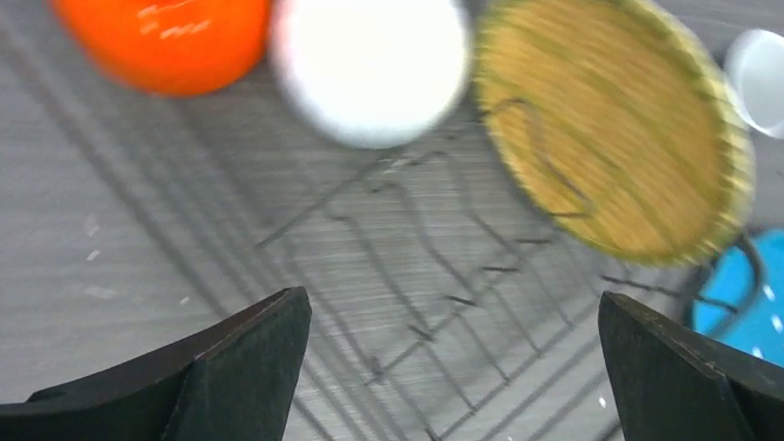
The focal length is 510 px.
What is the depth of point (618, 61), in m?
0.247
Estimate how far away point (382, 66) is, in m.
0.269
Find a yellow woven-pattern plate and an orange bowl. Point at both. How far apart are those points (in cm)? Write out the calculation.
Yellow woven-pattern plate: at (637, 159), depth ~ 28.1 cm
Orange bowl: at (163, 12), depth ~ 24.4 cm
Offset in the image plane ~ 24.9 cm
Depth offset = 28.1 - 24.4 = 3.7 cm
Distance = sqrt(offset in the image plane**2 + depth offset**2) = sqrt(24.9**2 + 3.7**2) = 25.2 cm
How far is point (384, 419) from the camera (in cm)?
34.8
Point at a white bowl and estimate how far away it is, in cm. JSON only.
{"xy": [766, 68], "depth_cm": 36.4}
